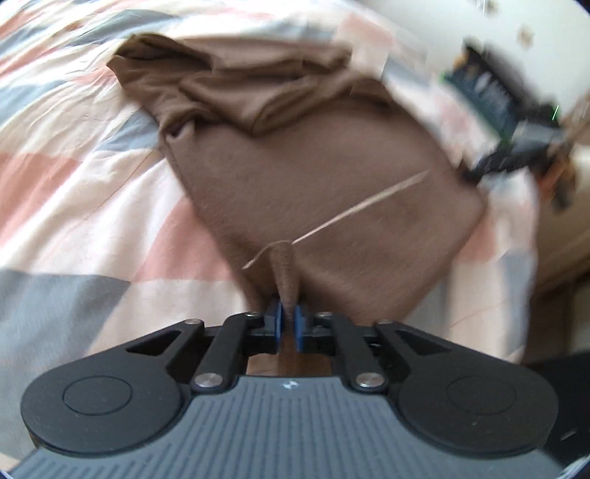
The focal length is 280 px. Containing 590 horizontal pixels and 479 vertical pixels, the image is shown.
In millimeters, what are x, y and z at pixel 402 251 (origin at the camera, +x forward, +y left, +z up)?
(188, -80, -11)

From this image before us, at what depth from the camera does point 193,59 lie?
249 mm

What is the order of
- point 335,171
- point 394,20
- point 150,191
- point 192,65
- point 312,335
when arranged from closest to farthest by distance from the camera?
1. point 312,335
2. point 150,191
3. point 335,171
4. point 192,65
5. point 394,20

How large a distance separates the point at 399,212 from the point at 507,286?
18.5 centimetres

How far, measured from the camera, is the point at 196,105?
0.696 feet

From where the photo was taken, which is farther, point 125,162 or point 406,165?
point 406,165

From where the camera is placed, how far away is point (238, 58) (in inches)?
10.05

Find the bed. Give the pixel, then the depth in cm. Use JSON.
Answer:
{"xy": [74, 192], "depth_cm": 14.8}

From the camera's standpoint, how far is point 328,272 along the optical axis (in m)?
0.158

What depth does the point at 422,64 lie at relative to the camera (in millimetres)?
552

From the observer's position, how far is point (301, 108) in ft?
0.830

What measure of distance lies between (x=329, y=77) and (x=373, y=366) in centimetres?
32.6

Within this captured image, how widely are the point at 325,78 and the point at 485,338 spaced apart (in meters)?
0.334

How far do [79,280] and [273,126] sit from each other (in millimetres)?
193

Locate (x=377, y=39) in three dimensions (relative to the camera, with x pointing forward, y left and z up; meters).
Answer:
(0.473, -0.188, 0.432)

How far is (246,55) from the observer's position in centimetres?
26.6

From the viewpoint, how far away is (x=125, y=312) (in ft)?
0.390

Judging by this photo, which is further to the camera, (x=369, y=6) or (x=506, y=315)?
(x=369, y=6)
